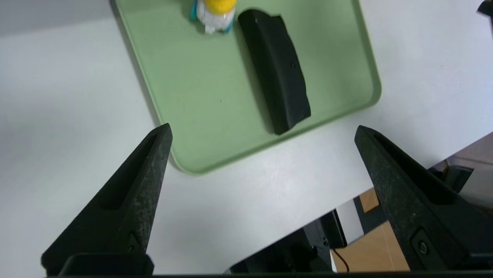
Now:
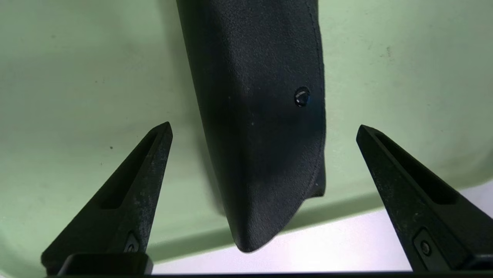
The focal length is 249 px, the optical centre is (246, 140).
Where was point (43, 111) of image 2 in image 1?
[196, 86]
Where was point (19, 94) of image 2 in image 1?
[188, 79]
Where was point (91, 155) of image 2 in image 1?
[213, 104]
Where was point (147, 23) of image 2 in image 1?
[232, 50]
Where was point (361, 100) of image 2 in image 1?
[312, 74]
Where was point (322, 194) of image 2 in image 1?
[310, 115]
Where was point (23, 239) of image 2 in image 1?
[181, 152]
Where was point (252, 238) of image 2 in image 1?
[289, 123]
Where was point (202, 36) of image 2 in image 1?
[260, 46]
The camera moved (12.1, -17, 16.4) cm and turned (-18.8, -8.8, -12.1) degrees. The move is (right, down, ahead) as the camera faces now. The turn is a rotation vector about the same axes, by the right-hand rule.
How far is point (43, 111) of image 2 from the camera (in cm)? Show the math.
Match in image 1: (196, 86)
Lens distortion: small
Without the rotation = (196, 86) rotated by (18.8, 8.8, 12.1) degrees = (254, -14)
Shift in x = 254 − 43 = 211 px
Pixels from centre = 254 − 246 = 8 px
Depth = (focal length × move right − pixels from centre × move ahead) / shift = (249 × 12.1 − 8 × 16.4) / 211 = (3012.9 − 131.2) / 211 = 2881.7 / 211 = 13.7 cm
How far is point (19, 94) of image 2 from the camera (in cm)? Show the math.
Match in image 1: (188, 79)
Lens distortion: small
Without the rotation = (188, 79) rotated by (18.8, 8.8, 12.1) degrees = (247, -25)
Shift in x = 247 − 19 = 228 px
Pixels from centre = 247 − 246 = 1 px
Depth = (focal length × move right − pixels from centre × move ahead) / shift = (249 × 12.1 − 1 × 16.4) / 228 = (3012.9 − 16.4) / 228 = 2996.5 / 228 = 13.1 cm
